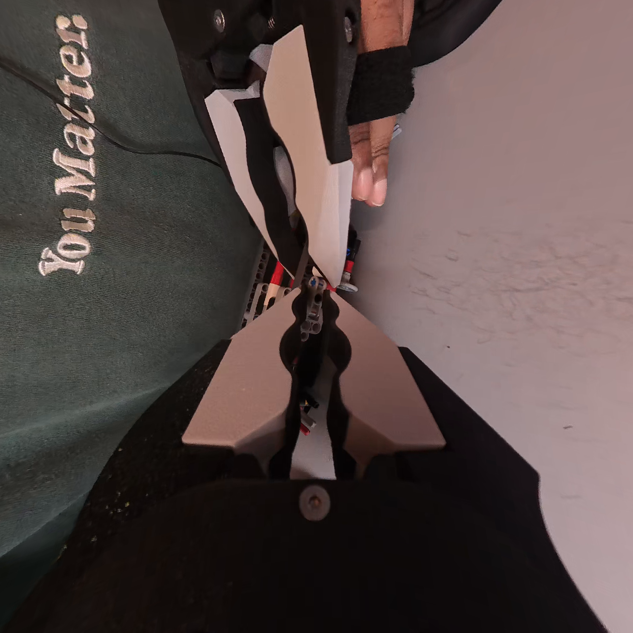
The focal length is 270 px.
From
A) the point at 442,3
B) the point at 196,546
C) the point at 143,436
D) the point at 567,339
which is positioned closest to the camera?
the point at 196,546

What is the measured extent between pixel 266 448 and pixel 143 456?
0.092 ft

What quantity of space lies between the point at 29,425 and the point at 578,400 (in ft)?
0.86

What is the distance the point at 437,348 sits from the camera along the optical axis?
0.16 m

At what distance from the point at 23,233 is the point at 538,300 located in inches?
9.48

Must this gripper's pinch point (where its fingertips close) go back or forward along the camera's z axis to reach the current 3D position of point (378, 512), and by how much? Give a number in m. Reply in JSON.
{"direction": "back", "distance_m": 0.104}

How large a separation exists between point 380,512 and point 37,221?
17.6cm

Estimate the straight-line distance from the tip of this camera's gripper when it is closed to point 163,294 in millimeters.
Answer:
98

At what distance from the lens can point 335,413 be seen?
0.241 ft

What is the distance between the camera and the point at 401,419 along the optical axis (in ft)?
0.23

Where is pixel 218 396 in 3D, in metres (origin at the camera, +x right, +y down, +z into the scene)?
(-0.028, 0.023, 0.075)

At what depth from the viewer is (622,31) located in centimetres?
12.2

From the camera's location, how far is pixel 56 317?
13.2 cm

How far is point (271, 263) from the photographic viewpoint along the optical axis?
202 mm

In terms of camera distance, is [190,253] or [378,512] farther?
[190,253]

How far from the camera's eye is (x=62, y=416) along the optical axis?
146 mm

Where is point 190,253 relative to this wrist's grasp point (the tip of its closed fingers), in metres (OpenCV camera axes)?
(-0.083, -0.027, 0.023)

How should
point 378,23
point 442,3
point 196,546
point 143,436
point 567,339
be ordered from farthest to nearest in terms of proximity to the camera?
point 442,3 > point 567,339 > point 378,23 > point 143,436 > point 196,546

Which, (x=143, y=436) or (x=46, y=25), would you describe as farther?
(x=46, y=25)

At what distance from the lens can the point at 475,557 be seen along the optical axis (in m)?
0.04

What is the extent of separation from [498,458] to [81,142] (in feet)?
0.67

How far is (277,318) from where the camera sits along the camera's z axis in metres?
0.11

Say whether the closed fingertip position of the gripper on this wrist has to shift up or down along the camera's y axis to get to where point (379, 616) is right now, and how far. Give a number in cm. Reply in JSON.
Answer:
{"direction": "down", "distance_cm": 5.7}

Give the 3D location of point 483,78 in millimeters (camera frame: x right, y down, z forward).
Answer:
(100, -143, 160)

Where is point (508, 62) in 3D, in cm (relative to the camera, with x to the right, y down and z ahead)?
(11.0, -14.5, 15.2)

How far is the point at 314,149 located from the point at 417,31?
0.16 m

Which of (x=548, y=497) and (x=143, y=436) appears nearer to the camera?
(x=143, y=436)
